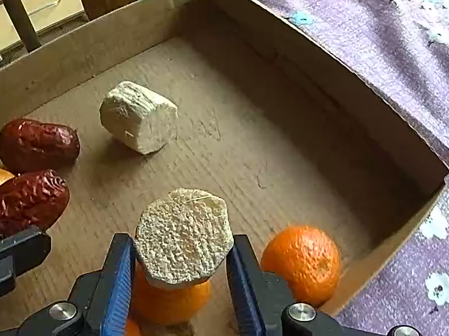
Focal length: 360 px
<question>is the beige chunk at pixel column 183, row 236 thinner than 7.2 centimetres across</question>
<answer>yes</answer>
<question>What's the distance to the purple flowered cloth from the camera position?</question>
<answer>22.7 centimetres</answer>
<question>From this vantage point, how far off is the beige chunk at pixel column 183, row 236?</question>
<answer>11.0 centimetres</answer>
